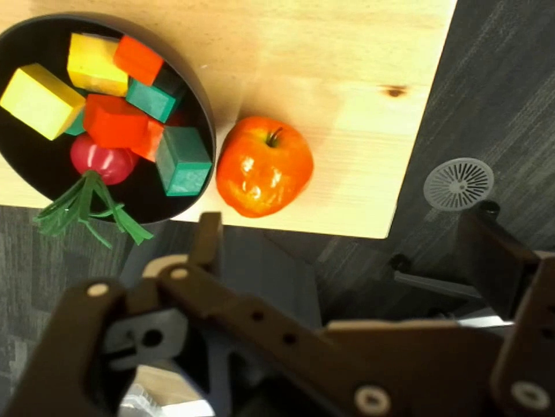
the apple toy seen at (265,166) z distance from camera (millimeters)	350
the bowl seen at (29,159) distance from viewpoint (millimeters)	368
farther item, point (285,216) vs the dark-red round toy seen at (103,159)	point (285,216)
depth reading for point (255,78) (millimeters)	367
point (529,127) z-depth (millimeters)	1393
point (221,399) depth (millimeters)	100
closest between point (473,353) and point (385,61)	point (473,353)
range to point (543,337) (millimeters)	83
